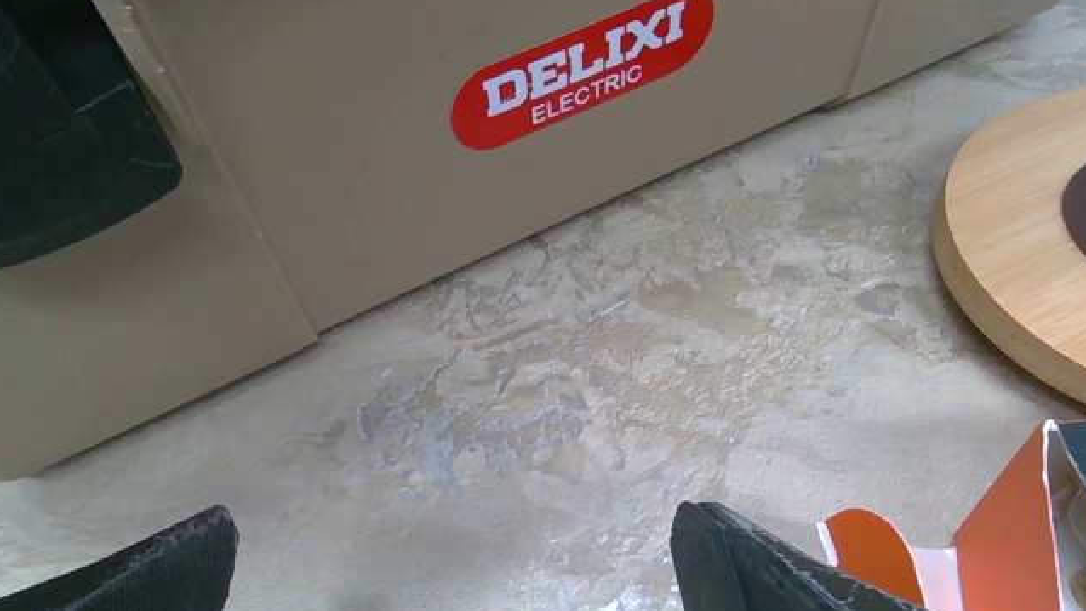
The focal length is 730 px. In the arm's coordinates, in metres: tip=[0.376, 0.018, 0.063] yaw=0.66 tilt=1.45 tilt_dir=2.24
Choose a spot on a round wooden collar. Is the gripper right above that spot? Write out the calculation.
Round wooden collar: pixel (1081, 176)
Where the gripper would land: (498, 598)
Error right in the picture ≈ 0.170 m
Error up in the picture ≈ 0.102 m
Picture right, in the arm's axes = (cos(yaw), sin(yaw)) = (cos(0.66), sin(0.66)) = (0.790, 0.613)
Picture up, in the arm's axes = (-sin(yaw), cos(yaw)) = (-0.613, 0.790)
Move = error right × picture right + error up × picture up = 0.170 × (0.790, 0.613) + 0.102 × (-0.613, 0.790) = (0.072, 0.185) m
Target = tip + move = (0.376, 0.018) + (0.072, 0.185) = (0.448, 0.203) m
Length of the move = √(0.072² + 0.185²) = 0.199 m
Lined up (within 0.02 m)? 0.199 ≥ 0.02, so no
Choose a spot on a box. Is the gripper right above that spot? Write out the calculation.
Box: pixel (1073, 572)
Where the gripper would land: (498, 598)
Error right in the picture ≈ 0.114 m
Error up in the picture ≈ -0.015 m, ignoring height (the point only appears above the landing spot because of the viewpoint)
Picture right, in the arm's axes = (cos(yaw), sin(yaw)) = (cos(0.66), sin(0.66)) = (0.790, 0.613)
Picture up, in the arm's axes = (-sin(yaw), cos(yaw)) = (-0.613, 0.790)
Move = error right × picture right + error up × picture up = 0.114 × (0.790, 0.613) + (-0.015) × (-0.613, 0.790) = (0.099, 0.058) m
Target = tip + move = (0.376, 0.018) + (0.099, 0.058) = (0.475, 0.076) m
Length of the move = √(0.099² + 0.058²) = 0.115 m
Lined up (within 0.02 m)? 0.115 ≥ 0.02, so no
